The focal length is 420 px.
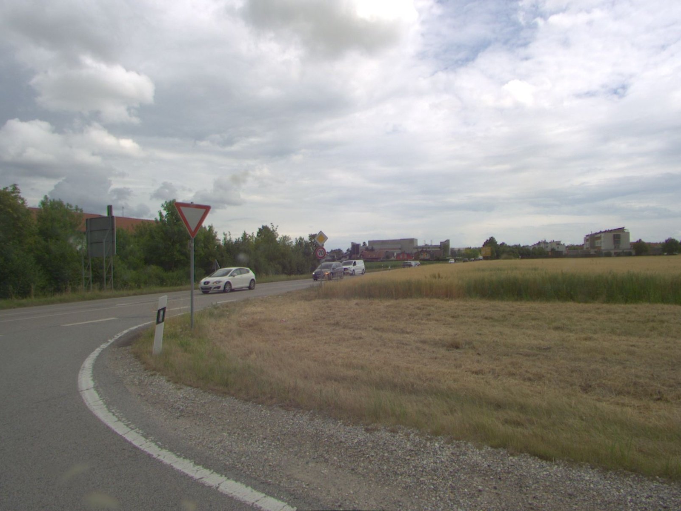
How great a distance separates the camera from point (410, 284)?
1700 cm

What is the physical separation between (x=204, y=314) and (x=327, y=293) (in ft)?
24.1

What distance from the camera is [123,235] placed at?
1519 inches

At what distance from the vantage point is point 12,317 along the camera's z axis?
13.8m

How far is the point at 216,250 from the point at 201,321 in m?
38.1

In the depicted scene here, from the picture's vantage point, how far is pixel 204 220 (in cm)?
928

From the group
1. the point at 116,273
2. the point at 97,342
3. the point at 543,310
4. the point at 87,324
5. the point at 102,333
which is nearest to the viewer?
the point at 97,342

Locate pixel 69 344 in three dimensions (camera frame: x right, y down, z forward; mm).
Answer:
(-5242, 1663, 8056)

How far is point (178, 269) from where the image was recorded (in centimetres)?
4090

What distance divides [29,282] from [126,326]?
72.8ft

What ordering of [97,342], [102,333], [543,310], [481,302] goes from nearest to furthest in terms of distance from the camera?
[97,342] → [102,333] → [543,310] → [481,302]

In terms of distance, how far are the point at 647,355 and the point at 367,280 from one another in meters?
12.9

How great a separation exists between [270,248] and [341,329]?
164 ft

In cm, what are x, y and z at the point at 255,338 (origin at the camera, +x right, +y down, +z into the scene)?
(-178, 166, 869)

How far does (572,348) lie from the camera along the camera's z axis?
24.3 ft

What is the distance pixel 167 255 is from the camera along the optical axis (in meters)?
43.1

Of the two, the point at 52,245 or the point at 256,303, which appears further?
the point at 52,245

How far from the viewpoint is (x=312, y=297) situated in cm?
1909

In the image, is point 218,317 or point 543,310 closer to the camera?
point 218,317

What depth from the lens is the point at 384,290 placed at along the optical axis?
1741 centimetres

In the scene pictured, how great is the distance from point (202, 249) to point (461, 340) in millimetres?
39323

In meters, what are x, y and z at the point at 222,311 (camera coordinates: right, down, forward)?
(-3.72, 1.71, 13.19)
